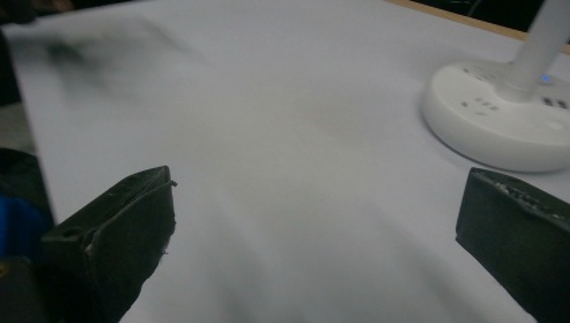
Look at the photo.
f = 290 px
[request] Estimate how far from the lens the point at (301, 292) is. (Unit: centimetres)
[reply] 14.7
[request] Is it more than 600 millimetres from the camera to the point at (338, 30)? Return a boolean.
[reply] false
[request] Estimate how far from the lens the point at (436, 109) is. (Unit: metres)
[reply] 0.222
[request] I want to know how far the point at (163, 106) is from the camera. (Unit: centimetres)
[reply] 26.3
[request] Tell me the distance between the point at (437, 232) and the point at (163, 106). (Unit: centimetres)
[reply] 23.8
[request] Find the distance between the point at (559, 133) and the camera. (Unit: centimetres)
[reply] 18.7
